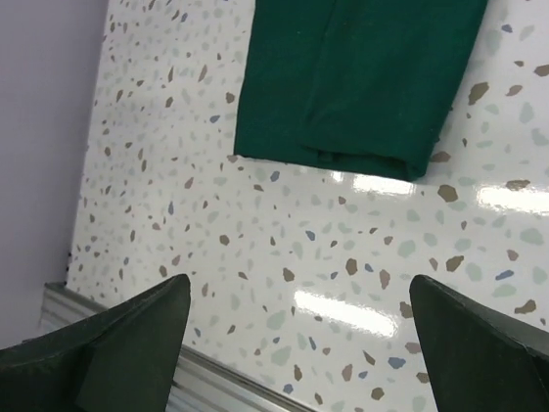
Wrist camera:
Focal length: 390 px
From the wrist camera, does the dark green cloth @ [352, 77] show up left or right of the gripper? right
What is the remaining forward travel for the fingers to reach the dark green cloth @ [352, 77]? around 310 mm
